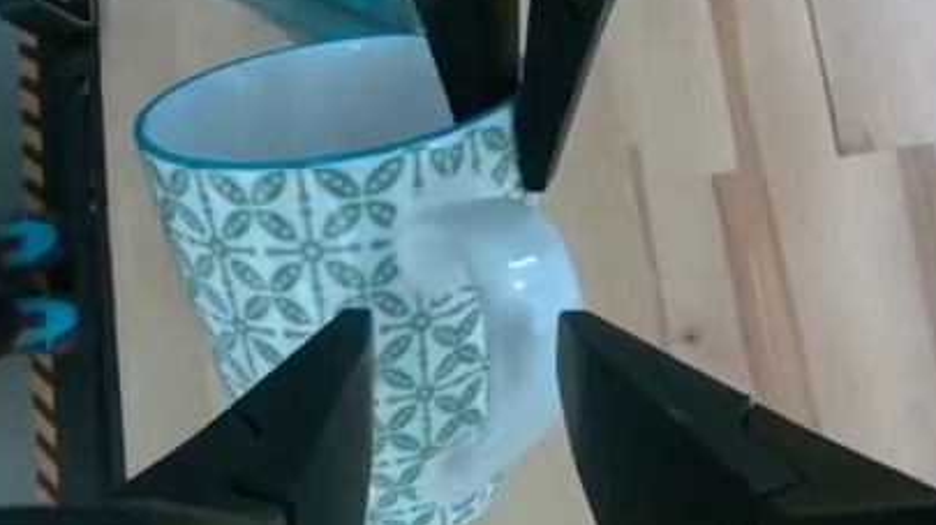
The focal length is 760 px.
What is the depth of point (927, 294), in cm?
33.4
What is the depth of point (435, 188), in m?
0.141
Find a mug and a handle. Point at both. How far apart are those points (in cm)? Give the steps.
Mug: at (340, 202), depth ≈ 13.7 cm
Handle: at (479, 241), depth ≈ 12.7 cm
Difference in the image plane ≈ 2.5 cm
Depth difference = 13.7 − 12.7 = 1.0 cm
Total distance = √(difference in the image plane² + depth difference²) = √(2.5² + 1.0²) = 2.7 cm
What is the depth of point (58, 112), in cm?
42.0
